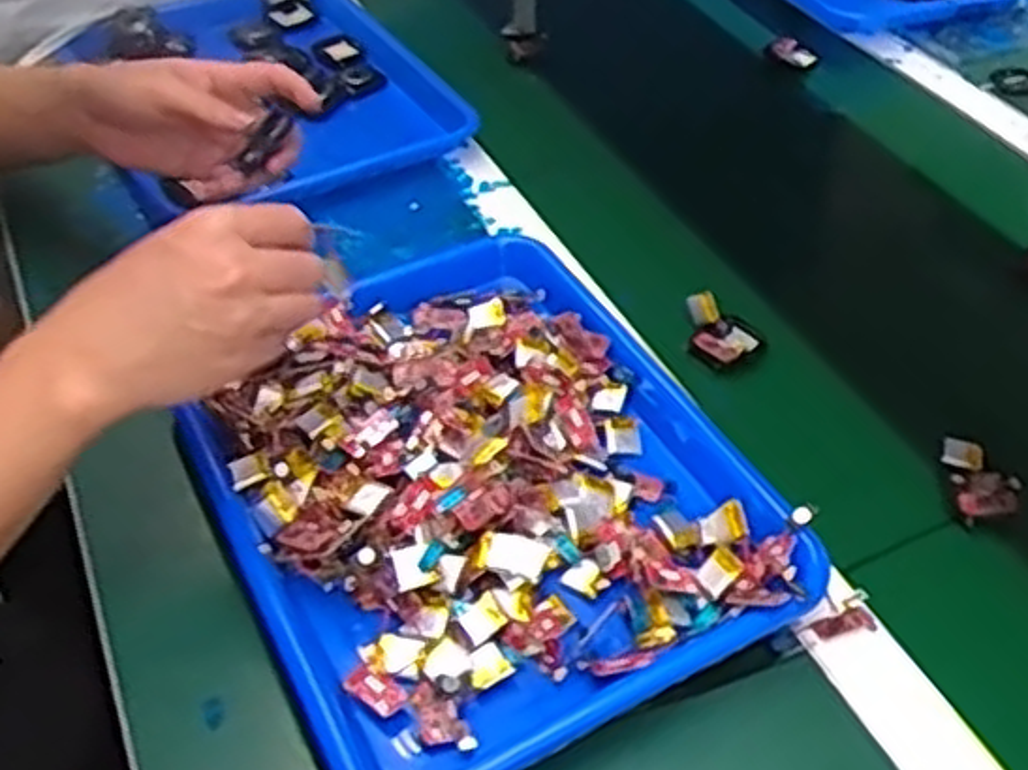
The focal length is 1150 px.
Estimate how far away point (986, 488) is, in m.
0.64
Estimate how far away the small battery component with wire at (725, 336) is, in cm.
73.3
